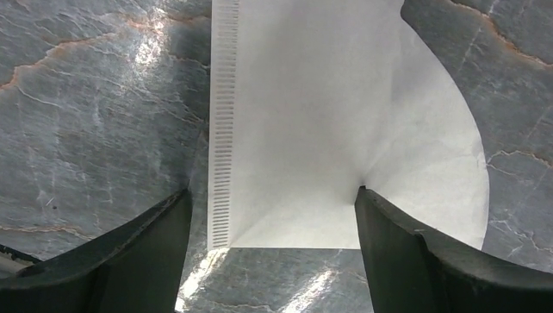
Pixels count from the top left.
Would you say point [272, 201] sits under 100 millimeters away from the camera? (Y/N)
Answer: N
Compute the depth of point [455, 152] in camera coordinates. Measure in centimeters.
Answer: 14.2
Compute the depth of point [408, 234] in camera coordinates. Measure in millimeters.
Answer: 96
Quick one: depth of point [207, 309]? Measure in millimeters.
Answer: 186
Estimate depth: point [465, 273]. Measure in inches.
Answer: 2.7
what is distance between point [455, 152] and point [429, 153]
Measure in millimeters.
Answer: 10
